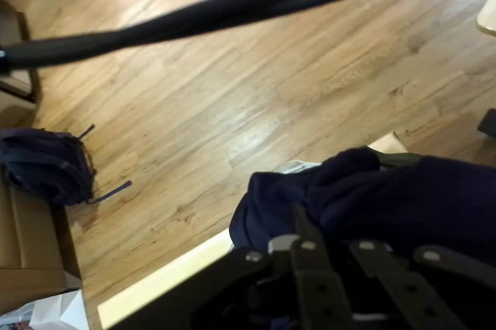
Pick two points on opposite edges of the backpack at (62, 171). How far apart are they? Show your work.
Physical span ≈ 36.8 cm
Edge pixels: (61, 132), (64, 204)
Span in the image = √((64 − 61)² + (204 − 132)²) = 72 px
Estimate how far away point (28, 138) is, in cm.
180.0
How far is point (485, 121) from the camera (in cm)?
123.6
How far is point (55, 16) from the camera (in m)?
2.527
